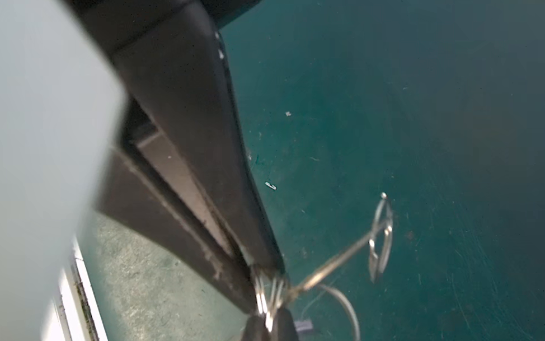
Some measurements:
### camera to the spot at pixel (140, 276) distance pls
~38.8cm.

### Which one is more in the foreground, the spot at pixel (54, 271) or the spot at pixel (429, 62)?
The spot at pixel (54, 271).

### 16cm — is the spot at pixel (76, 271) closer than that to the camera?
No.

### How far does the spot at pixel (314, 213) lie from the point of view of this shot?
~38.2cm.

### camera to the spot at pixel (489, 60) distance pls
~40.6cm.

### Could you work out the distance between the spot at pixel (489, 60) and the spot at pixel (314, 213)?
~24.6cm.

